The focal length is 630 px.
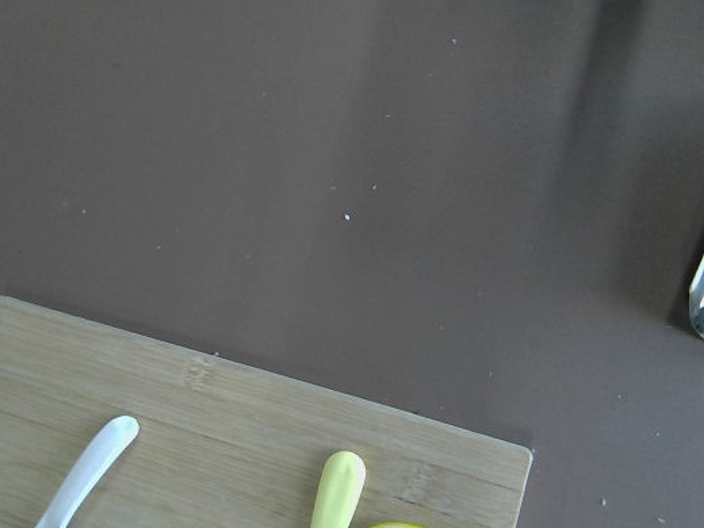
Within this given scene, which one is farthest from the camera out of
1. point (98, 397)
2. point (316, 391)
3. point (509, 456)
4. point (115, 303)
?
point (115, 303)

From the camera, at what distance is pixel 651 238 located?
0.324 meters

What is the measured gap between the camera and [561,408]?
324 millimetres

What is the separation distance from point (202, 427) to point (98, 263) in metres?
0.123

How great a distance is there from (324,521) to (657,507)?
17.0 centimetres

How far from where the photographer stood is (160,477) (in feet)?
1.133

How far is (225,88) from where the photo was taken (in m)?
0.381

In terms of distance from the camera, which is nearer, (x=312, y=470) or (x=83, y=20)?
(x=312, y=470)

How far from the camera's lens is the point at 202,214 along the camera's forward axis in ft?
1.232

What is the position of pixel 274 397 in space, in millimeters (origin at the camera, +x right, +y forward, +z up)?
(-42, 338, -72)

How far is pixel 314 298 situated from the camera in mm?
356

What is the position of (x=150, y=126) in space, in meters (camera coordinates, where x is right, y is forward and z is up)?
(-0.122, 0.388, 0.084)

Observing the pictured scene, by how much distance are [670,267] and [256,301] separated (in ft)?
0.740

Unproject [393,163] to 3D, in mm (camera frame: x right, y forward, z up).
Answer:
(23, 356, 57)

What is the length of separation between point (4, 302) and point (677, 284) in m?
0.380

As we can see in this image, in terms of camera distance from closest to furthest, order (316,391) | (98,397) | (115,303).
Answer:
1. (316,391)
2. (98,397)
3. (115,303)

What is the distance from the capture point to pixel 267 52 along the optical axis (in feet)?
1.239

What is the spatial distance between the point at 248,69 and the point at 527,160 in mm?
172

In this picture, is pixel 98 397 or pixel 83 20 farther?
pixel 83 20

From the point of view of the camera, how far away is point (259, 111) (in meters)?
0.375

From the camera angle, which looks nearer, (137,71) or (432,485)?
(432,485)

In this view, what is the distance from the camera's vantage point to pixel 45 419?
362 mm

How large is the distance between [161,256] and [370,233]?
0.127 meters
